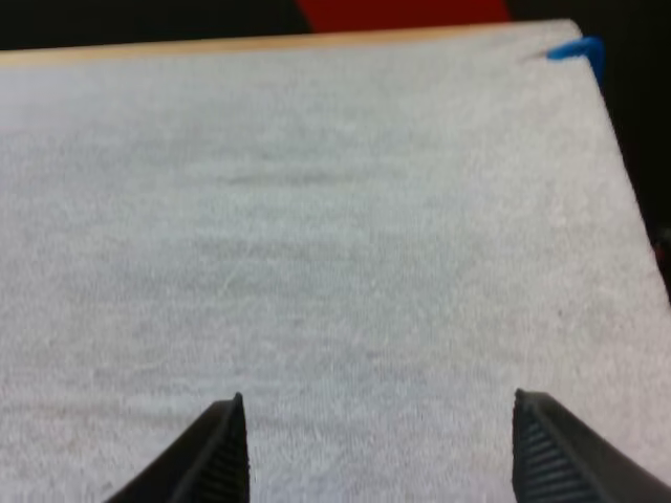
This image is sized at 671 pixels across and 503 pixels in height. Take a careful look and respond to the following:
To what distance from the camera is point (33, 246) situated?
510 millimetres

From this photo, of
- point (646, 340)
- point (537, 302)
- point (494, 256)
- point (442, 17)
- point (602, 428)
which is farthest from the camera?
point (442, 17)

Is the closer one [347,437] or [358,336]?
[347,437]

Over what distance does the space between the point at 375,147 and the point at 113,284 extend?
0.24 metres

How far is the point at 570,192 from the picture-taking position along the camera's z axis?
490 mm

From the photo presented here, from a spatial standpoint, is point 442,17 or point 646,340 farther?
point 442,17

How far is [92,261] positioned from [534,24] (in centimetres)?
50.1

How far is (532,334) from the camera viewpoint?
0.40m

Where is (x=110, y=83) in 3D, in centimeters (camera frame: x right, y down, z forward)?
(-24.7, -19.0, 68.5)

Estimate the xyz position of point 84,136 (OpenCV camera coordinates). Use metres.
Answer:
(-0.248, -0.120, 0.617)

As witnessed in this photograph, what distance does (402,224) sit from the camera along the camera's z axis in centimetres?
48.4

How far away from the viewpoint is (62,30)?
1063 millimetres

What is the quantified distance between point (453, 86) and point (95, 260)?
358 mm

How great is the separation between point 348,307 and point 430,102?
10.11 inches

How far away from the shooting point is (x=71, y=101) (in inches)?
26.27

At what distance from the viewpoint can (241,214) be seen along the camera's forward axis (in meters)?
0.51

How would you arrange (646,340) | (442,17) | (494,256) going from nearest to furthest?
(646,340)
(494,256)
(442,17)

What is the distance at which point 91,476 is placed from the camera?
36.5 cm

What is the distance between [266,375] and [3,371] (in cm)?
17.8

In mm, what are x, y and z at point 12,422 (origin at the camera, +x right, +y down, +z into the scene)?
(-204, 99, 396)

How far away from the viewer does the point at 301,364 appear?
404 mm

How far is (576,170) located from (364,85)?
22.7 cm

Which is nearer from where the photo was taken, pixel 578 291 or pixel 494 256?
pixel 578 291
